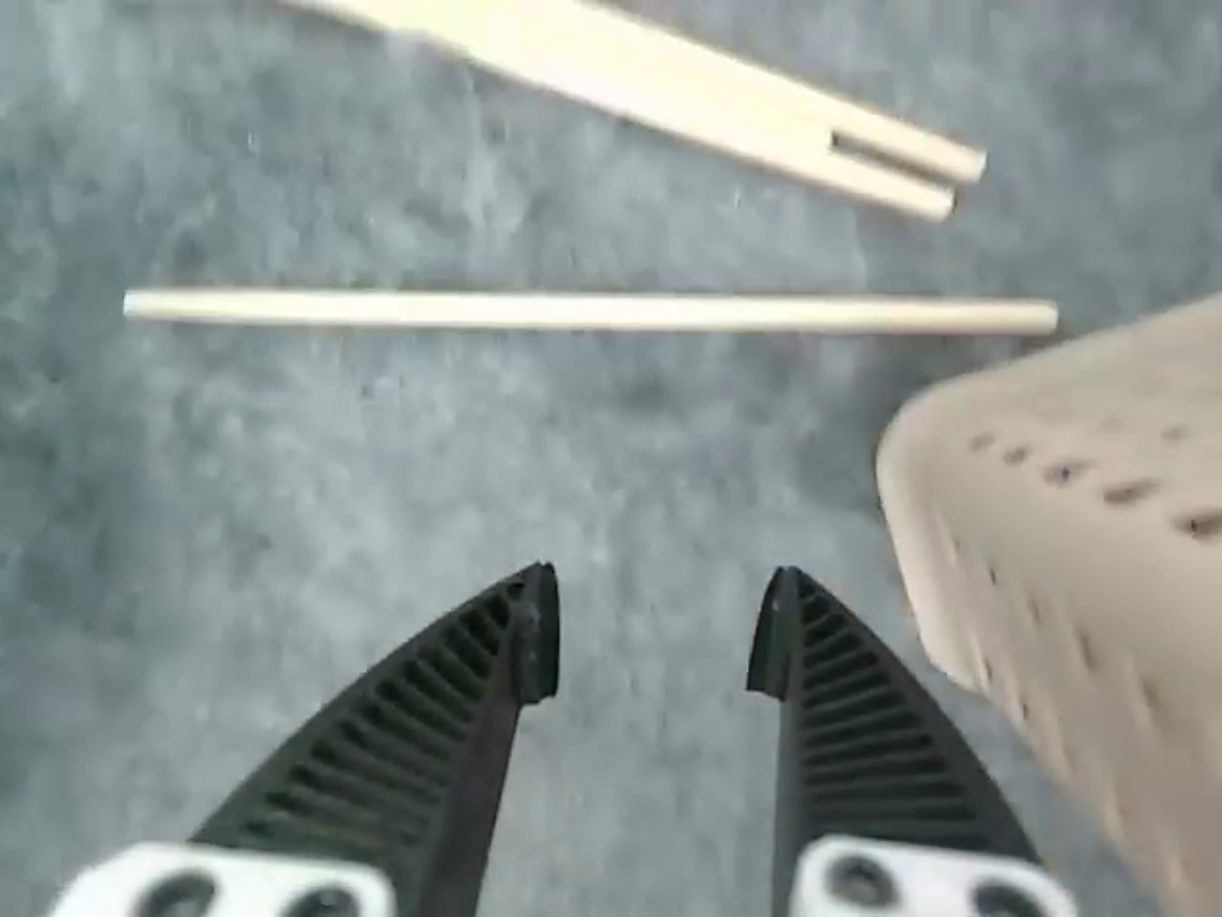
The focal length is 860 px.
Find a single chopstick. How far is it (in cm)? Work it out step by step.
Position in the image: (575, 312)
Opposite edges: (123, 306), (1058, 317)
Span in pixels = sqrt((1058 - 123)^2 + (317 - 306)^2) = 935 px
Real span ≈ 20.4 cm
Distance = focal length * real span / span in pixels = 860 * 20.4 / 935 = 18.8 cm
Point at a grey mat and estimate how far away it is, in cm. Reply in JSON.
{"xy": [289, 537], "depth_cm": 20.3}
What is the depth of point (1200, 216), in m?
0.19
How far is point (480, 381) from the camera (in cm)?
19.6
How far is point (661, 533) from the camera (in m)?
0.20
